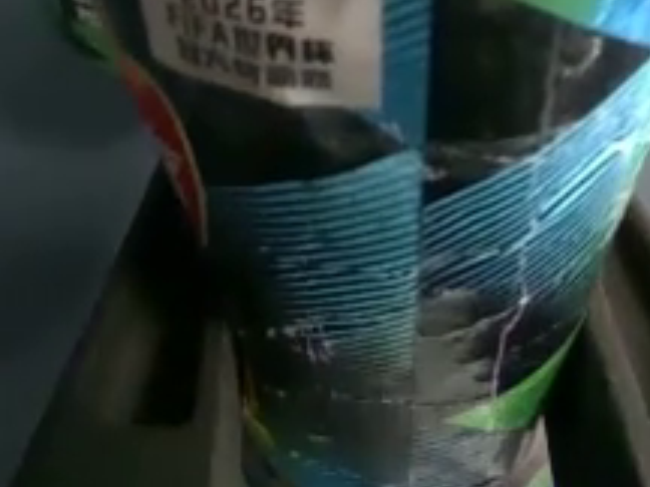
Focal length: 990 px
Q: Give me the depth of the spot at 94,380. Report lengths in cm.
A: 8.0cm.
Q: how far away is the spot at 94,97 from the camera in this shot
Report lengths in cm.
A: 29.2cm.
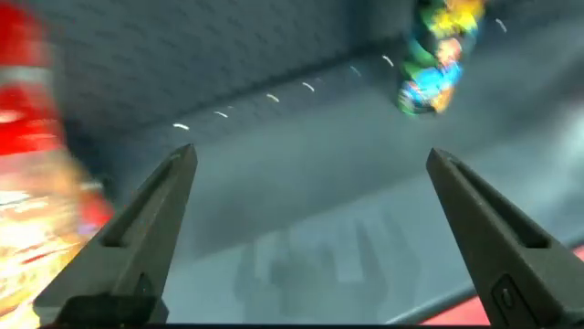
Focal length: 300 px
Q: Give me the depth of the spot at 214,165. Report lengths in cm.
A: 37.8cm.
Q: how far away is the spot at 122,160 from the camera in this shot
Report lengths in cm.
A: 37.1cm.
